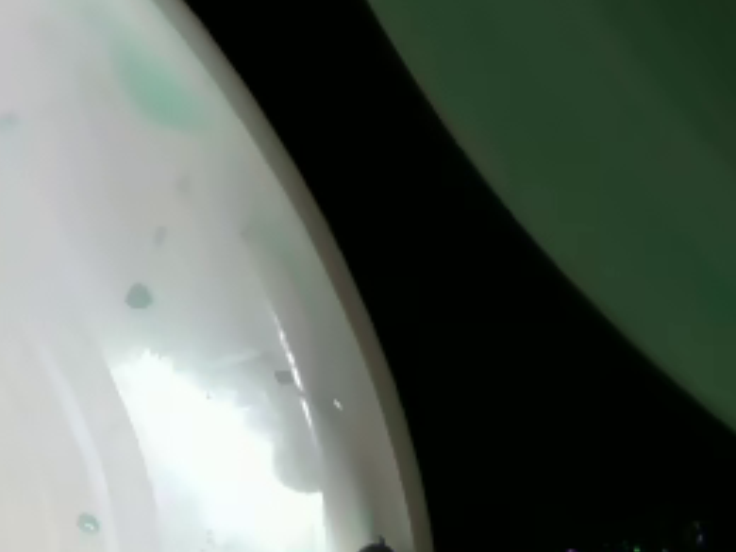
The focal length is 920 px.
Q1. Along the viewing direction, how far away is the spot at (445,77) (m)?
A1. I'd say 0.074m.

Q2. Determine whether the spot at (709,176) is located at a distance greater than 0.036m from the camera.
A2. Yes

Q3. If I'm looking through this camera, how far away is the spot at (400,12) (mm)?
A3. I'd say 73mm.

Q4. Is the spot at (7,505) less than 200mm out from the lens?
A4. Yes

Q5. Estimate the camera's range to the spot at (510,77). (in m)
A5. The spot at (510,77) sits about 0.074m away.

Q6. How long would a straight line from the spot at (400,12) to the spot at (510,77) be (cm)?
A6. 1.0cm or so.

